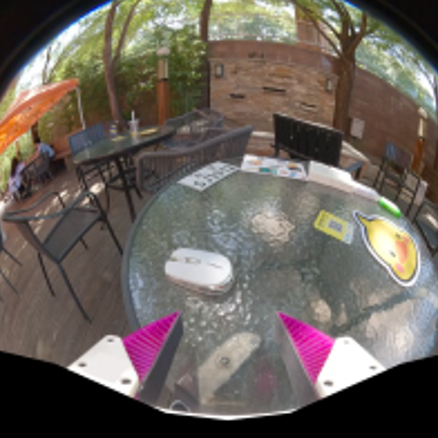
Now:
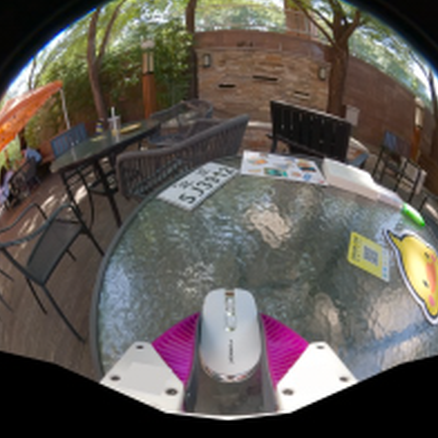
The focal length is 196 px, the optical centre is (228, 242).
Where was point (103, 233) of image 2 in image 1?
[117, 226]
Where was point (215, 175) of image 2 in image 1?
[221, 170]
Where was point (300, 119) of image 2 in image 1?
[298, 130]
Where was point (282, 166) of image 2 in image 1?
[274, 166]
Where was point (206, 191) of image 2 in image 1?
[213, 179]
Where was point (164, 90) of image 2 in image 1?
[177, 97]
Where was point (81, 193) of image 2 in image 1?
[96, 189]
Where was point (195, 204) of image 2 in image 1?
[205, 188]
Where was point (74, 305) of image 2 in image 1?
[84, 288]
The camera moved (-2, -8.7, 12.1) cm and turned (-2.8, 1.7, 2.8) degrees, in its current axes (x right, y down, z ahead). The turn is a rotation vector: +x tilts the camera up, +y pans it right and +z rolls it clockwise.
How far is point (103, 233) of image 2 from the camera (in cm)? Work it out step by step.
Same point in image 1: (117, 226)
Lens distortion: too large to triangulate
Depth ≈ 135.6 cm
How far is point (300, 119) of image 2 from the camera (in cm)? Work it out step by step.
Same point in image 1: (298, 130)
Lens distortion: too large to triangulate
Depth ≈ 79.5 cm
